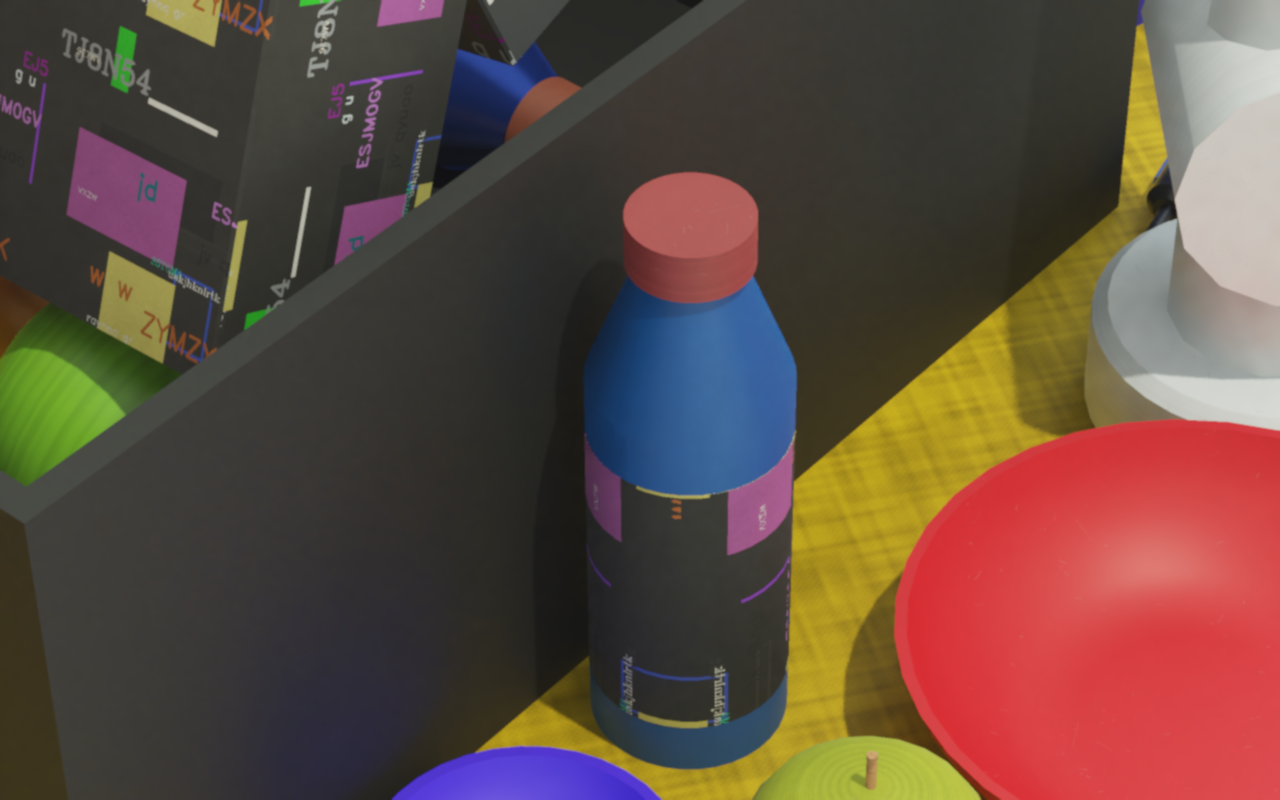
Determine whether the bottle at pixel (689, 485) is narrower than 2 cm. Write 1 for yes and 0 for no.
0

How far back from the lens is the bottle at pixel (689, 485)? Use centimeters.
86 cm

